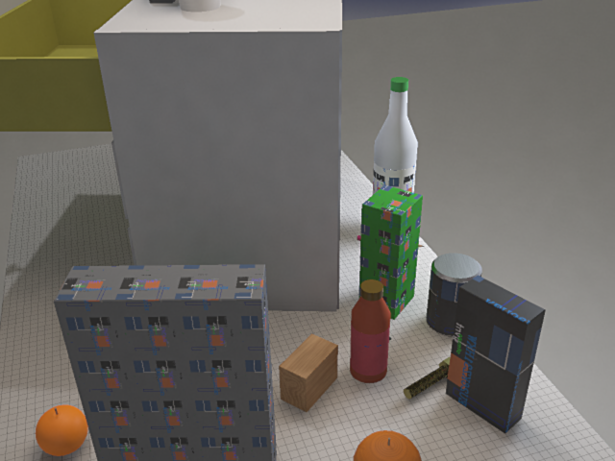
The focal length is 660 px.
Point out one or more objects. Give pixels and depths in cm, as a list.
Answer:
- bolt (428, 379): 90.4 cm
- bottle (370, 334): 87.9 cm
- box (391, 244): 97.5 cm

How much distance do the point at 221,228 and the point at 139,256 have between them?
14.3cm

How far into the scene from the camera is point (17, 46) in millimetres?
1138

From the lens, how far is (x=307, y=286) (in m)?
1.039

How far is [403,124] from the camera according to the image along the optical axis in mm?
1135

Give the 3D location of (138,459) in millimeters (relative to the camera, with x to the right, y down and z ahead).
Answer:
(-191, 260, 745)

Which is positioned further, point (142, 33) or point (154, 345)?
point (142, 33)

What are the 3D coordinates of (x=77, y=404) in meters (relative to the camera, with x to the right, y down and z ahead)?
(-0.315, 0.239, 0.900)

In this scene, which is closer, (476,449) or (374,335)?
(476,449)

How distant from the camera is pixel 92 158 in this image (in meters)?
1.570

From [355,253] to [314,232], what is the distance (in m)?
0.237

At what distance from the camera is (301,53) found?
84.4 cm

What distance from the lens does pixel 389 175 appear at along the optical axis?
1.167 m

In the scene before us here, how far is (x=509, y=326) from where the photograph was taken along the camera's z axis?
0.771 meters

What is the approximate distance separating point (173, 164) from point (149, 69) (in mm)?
139

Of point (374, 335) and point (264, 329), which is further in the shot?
point (374, 335)

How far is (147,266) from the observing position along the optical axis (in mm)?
673

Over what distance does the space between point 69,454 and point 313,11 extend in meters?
0.672
